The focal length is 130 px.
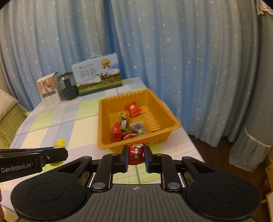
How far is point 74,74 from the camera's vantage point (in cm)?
65.9

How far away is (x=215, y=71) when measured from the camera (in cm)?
82.9

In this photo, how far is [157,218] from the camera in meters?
0.037

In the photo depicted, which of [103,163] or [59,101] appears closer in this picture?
[103,163]

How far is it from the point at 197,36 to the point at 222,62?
0.274m

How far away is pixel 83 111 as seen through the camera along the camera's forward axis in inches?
22.54

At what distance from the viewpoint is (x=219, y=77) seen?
0.822m

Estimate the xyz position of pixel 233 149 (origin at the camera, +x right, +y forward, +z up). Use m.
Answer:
(0.980, 0.984, -0.317)

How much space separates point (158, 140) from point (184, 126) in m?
0.962

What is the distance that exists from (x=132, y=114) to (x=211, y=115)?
35.28 inches

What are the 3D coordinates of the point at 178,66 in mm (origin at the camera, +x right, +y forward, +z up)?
(305, 840, 368)

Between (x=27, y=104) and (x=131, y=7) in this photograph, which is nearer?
(x=131, y=7)

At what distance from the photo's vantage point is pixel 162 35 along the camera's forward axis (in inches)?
28.75

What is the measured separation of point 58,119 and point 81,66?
32.2 cm

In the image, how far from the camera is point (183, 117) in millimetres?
1128

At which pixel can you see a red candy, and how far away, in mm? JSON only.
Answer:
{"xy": [136, 153], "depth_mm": 127}

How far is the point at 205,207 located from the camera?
0.038 metres
